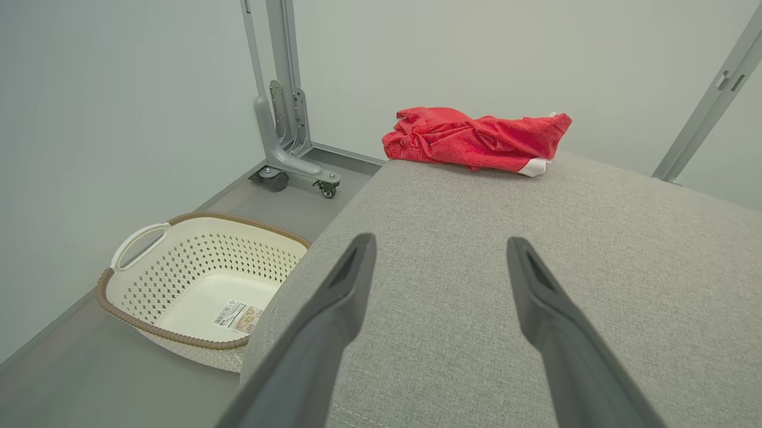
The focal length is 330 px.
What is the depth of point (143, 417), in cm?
43.4
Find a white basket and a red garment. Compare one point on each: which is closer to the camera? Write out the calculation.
White basket: at (221, 259), depth ≈ 63.1 cm
Red garment: at (437, 137), depth ≈ 44.3 cm
Compare the depths: 44.3 < 63.1
Answer: red garment
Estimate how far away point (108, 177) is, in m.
0.498
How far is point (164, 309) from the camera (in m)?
0.555
